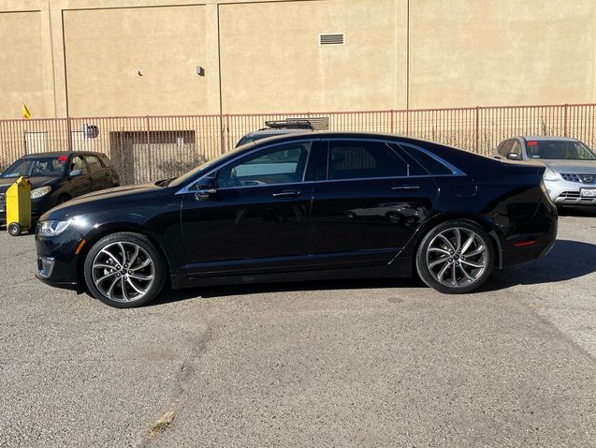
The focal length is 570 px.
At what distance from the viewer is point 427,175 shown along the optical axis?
5513 millimetres

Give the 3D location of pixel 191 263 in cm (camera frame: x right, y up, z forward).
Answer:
(-98, -36, 526)

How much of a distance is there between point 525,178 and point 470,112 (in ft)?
51.3

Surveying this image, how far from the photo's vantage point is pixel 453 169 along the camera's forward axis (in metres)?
5.56

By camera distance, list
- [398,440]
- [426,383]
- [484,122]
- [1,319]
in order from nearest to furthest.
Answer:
[398,440] → [426,383] → [1,319] → [484,122]

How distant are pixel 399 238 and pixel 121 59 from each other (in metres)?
19.9

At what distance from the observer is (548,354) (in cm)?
406

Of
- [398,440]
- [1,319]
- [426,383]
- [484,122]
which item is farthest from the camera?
[484,122]

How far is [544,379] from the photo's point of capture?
12.1 ft

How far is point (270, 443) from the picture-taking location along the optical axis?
301 cm

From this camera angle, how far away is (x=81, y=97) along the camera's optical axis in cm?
2279

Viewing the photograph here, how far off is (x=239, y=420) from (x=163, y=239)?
93.0 inches

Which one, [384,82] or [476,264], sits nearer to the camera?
[476,264]

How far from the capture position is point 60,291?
19.6ft

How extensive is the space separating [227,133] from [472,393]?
18.5 meters

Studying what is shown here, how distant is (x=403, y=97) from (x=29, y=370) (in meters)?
19.5

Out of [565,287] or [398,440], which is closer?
[398,440]

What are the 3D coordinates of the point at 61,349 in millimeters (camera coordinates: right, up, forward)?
(-1810, -955, 4389)

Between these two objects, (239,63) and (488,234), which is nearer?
(488,234)

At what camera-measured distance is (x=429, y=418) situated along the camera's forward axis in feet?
10.6

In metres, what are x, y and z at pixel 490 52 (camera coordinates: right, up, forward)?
(7.16, 6.38, 21.33)

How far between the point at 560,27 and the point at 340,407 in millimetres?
21687

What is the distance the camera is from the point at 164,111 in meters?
22.5
